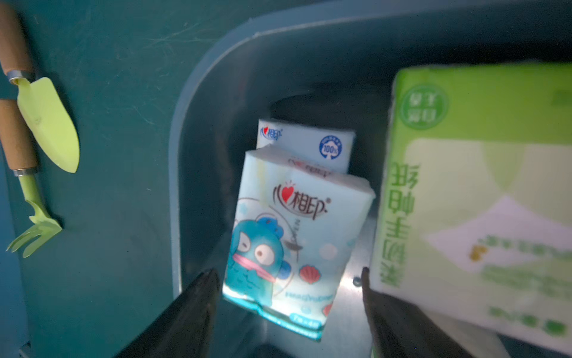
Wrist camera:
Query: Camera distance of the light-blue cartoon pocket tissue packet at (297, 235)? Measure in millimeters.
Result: 78
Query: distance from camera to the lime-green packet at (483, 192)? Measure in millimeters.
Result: 56
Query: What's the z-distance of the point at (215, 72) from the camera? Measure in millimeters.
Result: 77
